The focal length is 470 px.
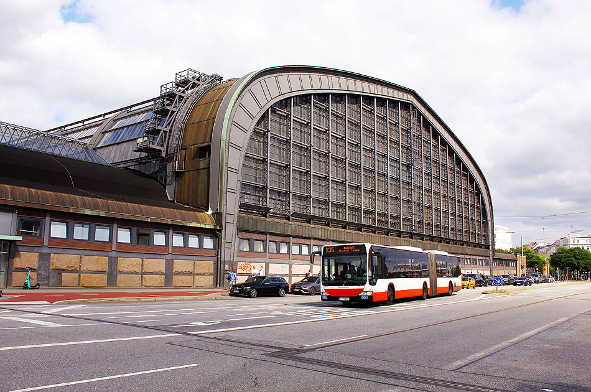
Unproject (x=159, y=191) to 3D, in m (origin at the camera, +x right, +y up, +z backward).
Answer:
(-13.28, 0.46, -45.47)

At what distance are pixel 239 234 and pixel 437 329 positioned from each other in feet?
100

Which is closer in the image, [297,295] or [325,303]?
[325,303]

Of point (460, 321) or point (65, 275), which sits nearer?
point (460, 321)

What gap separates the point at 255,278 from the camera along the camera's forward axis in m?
33.6

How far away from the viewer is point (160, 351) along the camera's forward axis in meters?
9.45

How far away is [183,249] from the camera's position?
39031 millimetres

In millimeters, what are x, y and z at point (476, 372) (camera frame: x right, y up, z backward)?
(3358, -3266, -8617)

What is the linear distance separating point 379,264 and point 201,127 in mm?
26907

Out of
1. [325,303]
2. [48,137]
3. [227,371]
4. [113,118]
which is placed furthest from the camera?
[113,118]

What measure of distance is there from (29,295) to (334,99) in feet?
146

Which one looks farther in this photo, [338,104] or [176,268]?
[338,104]

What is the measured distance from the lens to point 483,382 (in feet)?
25.7

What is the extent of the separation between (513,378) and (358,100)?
195ft

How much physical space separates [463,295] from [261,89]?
91.9 feet

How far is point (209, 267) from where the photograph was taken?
134 feet

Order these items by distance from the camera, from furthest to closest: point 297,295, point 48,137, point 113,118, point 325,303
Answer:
1. point 113,118
2. point 48,137
3. point 297,295
4. point 325,303

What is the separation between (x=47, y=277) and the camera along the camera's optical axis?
99.1 ft

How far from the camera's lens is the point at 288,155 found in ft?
172

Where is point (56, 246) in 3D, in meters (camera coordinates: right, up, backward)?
(-15.83, -3.32, -30.88)

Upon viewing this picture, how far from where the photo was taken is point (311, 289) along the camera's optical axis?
3825 centimetres

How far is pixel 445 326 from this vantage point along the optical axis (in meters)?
15.5

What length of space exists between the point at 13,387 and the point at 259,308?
49.9 feet
